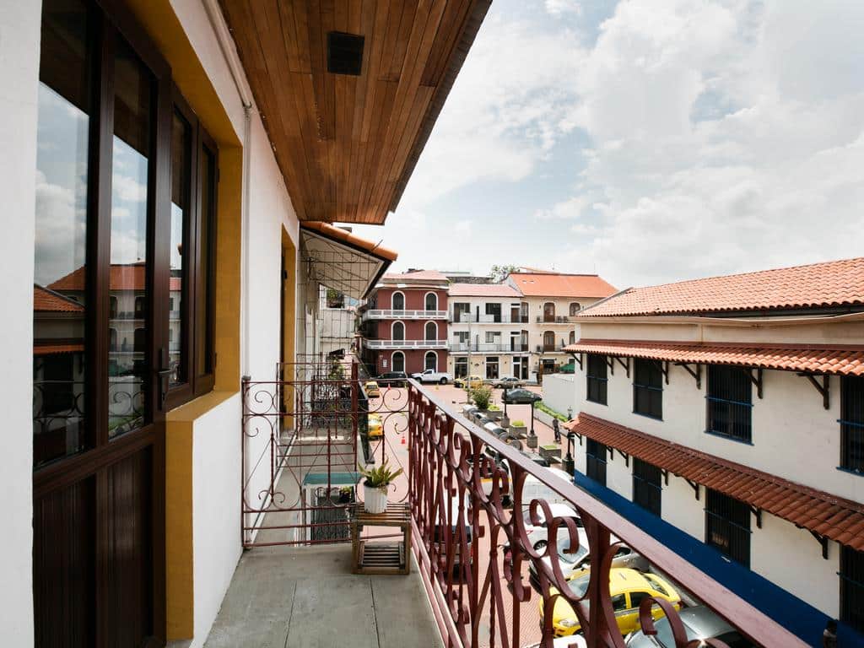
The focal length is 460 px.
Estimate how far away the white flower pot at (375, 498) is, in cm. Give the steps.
Edge pixels: (375, 487), (375, 514)
Actual size ≈ 16.1 cm
Size in pixels = 514 − 487 = 27 px
Depth = focal length × actual size / size in pixels = 460 × 16.1 / 27 = 274.3 cm
